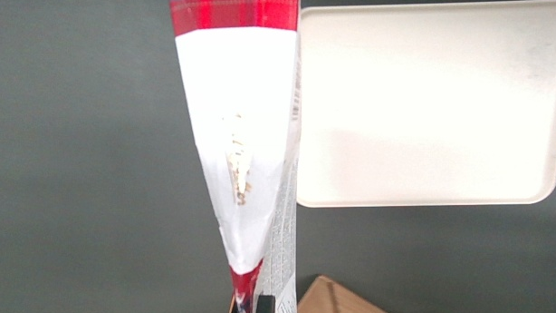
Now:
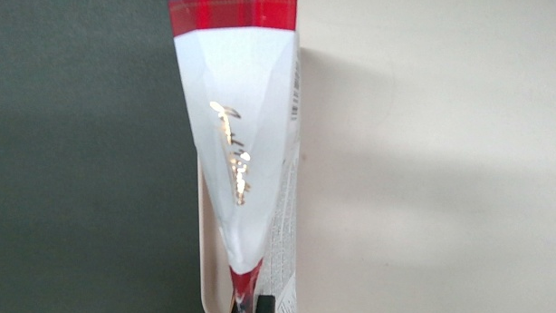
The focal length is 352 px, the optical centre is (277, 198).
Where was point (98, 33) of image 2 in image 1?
hidden
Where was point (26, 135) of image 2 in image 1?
hidden
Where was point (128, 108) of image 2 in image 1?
hidden
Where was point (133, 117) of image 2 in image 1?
hidden
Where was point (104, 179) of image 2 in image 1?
hidden
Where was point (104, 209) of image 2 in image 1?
hidden
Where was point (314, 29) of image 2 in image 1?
[337, 50]
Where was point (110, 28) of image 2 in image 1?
hidden
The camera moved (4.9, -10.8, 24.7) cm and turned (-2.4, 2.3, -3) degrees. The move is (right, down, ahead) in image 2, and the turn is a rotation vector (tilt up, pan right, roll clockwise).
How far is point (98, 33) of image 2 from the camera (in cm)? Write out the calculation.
Same point in image 1: hidden, so can't triangulate
Estimated depth ≈ 21.5 cm
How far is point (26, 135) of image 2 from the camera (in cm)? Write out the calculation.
Same point in image 1: hidden, so can't triangulate
Estimated depth ≈ 23.3 cm
